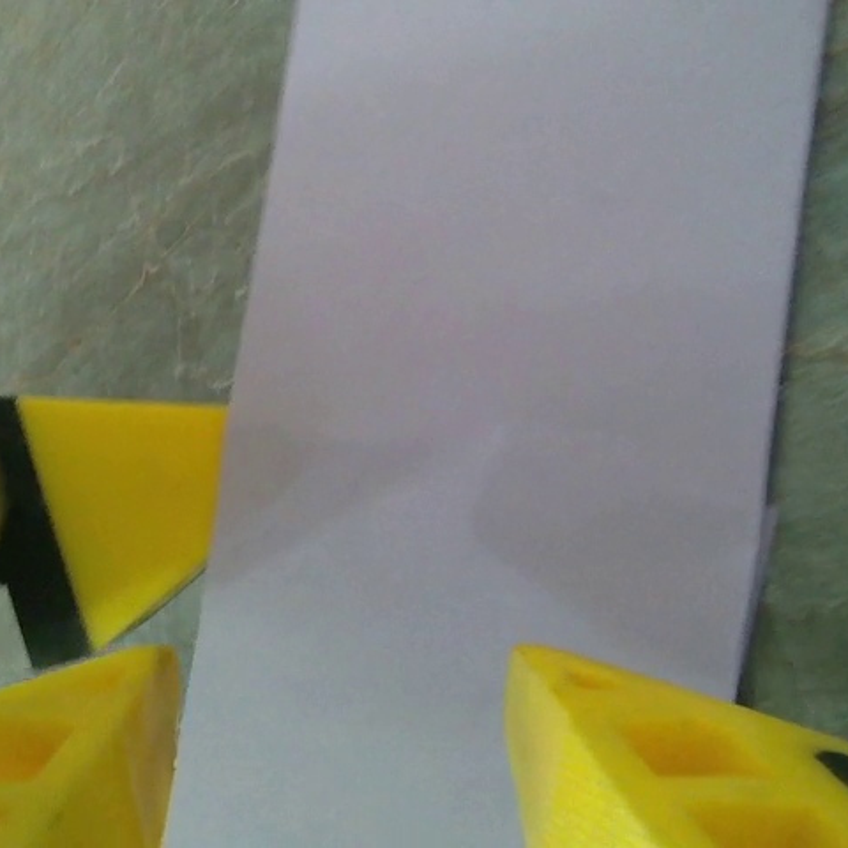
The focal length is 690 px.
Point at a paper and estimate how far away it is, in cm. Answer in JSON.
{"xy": [529, 320], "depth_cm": 13.6}
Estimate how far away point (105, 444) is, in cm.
14.6
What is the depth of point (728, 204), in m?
0.125
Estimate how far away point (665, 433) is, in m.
0.125
